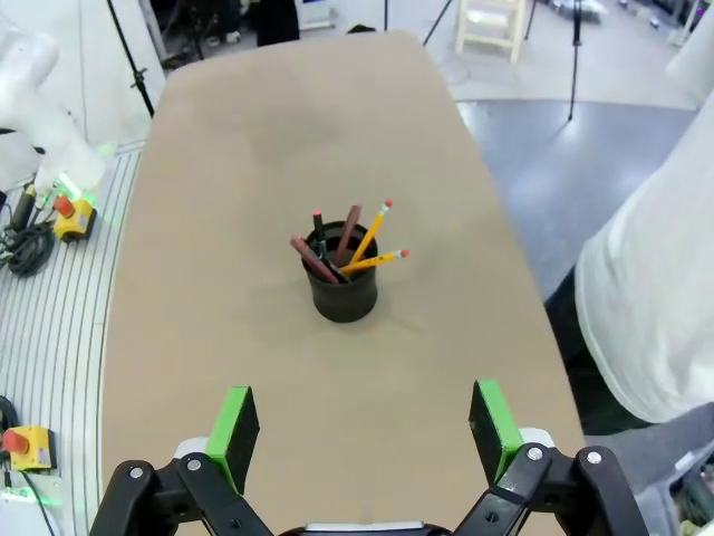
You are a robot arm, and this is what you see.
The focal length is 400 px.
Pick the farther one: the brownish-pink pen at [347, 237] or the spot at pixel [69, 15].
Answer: I'd go with the spot at pixel [69, 15].
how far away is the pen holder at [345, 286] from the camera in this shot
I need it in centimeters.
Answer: I'd estimate 42.3 cm.
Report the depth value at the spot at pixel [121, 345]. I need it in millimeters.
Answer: Estimated at 493 mm.
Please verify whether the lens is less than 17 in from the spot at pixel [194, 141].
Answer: no
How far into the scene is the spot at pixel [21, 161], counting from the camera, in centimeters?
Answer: Its depth is about 97.2 cm.
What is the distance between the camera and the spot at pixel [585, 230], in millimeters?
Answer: Roughly 1691 mm.
